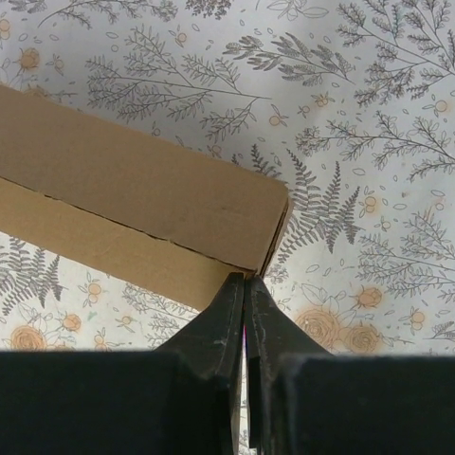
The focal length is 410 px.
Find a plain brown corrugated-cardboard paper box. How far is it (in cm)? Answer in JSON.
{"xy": [143, 209], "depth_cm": 16.7}
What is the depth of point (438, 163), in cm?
33.5
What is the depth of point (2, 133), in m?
0.18
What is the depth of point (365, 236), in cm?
35.2
